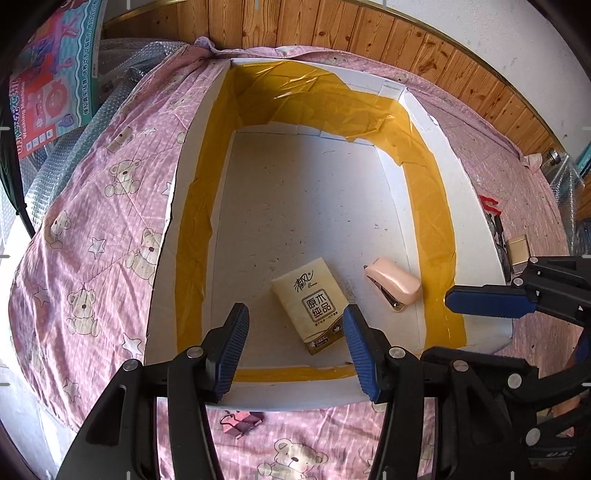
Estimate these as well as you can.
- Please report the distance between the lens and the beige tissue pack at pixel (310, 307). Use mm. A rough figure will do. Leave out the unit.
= 190
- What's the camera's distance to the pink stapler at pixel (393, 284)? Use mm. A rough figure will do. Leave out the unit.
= 199
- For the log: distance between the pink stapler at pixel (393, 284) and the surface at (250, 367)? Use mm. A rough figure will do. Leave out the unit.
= 154
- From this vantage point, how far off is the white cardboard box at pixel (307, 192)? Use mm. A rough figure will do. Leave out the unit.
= 268
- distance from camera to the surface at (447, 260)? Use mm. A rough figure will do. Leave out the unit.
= 176
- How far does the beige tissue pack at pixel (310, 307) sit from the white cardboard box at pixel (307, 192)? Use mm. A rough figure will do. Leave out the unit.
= 142
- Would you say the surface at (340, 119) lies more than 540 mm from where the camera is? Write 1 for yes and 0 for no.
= 0
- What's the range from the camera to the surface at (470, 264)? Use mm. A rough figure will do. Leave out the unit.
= 144
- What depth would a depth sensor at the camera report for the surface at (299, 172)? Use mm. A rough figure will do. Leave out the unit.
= 279
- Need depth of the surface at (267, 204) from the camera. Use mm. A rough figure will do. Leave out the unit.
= 253
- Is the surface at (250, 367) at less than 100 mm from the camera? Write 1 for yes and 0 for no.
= 0
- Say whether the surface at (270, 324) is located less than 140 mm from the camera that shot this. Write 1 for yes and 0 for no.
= 0
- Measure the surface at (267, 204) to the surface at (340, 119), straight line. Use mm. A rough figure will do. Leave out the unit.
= 163
